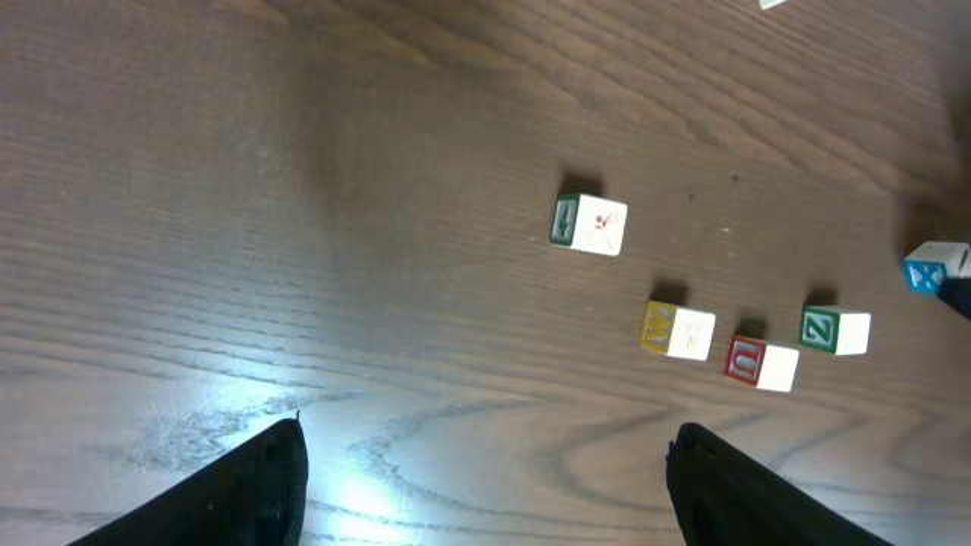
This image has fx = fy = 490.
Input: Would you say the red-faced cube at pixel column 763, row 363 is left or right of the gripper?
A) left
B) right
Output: B
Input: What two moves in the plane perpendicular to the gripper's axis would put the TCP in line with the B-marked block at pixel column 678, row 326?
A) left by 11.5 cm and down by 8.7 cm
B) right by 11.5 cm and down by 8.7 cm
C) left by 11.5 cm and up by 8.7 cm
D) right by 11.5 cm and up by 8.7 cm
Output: B
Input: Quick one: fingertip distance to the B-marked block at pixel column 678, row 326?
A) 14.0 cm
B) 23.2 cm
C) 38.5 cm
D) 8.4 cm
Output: B
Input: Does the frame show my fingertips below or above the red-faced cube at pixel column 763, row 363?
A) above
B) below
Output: B
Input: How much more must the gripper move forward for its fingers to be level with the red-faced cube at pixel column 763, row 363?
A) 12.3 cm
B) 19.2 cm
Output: B
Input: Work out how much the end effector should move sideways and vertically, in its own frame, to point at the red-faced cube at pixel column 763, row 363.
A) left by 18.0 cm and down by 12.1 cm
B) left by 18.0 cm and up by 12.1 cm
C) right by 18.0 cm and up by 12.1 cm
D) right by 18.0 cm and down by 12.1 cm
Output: D
